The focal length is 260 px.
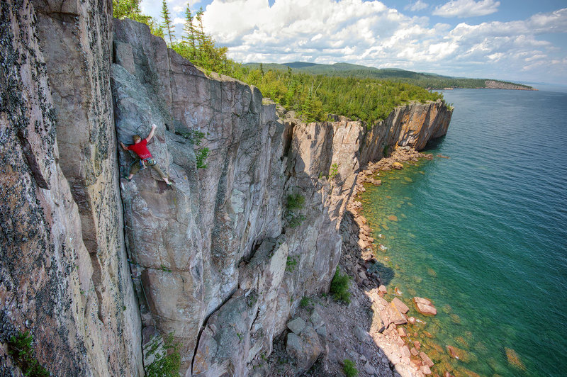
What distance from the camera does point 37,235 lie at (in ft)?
15.0

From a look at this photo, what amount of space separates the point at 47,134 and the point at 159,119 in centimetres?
405

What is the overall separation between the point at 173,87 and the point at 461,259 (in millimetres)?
38736

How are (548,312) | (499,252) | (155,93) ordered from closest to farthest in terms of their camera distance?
1. (155,93)
2. (548,312)
3. (499,252)

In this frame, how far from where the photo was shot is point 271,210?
19.3 meters

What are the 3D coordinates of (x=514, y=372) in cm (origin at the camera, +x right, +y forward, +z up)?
(2061, 2300, -1638)

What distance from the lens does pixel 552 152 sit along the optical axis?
65.9 meters

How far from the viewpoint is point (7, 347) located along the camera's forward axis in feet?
12.0

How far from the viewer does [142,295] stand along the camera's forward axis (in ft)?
33.7

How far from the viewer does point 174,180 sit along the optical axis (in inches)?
362

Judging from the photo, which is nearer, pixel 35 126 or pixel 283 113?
pixel 35 126

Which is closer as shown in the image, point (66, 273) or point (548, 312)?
point (66, 273)

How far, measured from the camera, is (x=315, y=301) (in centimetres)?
2469

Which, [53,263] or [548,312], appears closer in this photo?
[53,263]

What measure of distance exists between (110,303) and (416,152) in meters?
73.7

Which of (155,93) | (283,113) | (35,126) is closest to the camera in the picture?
(35,126)

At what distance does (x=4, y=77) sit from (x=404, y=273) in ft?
117

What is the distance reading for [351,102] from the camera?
48.0 meters

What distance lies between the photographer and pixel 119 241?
8375mm

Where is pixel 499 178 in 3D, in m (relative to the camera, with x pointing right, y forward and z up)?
(44.09, 52.75, 2.10)

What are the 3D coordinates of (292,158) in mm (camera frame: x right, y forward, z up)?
(769, 22406, 2614)

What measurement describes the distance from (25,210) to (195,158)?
625 centimetres

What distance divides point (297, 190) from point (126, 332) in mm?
16221
